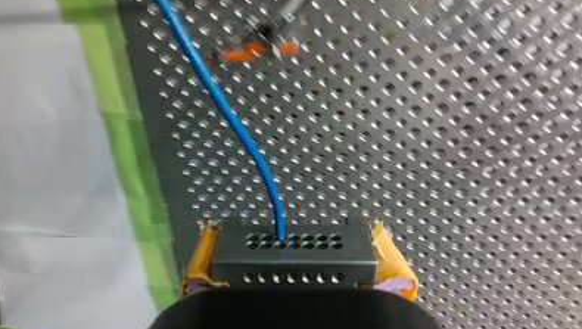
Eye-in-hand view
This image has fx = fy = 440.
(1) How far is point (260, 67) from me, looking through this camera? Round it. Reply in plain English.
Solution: Point (260, 67) sits about 0.36 metres away.
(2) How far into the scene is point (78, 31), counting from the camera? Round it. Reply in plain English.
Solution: About 0.38 metres from the camera.
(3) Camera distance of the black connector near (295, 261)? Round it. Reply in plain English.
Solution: Depth: 0.11 metres.
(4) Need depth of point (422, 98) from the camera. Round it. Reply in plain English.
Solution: The camera is 0.35 metres from point (422, 98).
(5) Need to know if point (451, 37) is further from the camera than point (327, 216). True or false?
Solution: false
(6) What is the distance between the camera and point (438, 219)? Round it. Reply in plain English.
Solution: It's about 0.41 metres away.
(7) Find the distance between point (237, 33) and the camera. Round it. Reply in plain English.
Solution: The depth is 0.35 metres.
